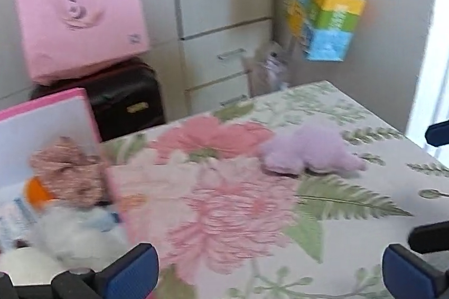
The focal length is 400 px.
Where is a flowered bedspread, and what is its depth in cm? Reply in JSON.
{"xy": [269, 263], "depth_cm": 37.4}
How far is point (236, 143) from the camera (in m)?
0.525
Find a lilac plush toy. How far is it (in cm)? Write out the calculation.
Location: (310, 147)
Opposite edges: (260, 150), (347, 147)
Size in the image = sqrt((347 - 260)^2 + (150 - 147)^2) = 87 px
True size: about 10.4 cm
Depth = focal length * true size / size in the image = 400 * 10.4 / 87 = 47.8 cm
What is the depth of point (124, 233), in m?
0.392
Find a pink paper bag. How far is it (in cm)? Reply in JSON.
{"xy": [81, 18], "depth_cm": 84.5}
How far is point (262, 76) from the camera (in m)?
1.349
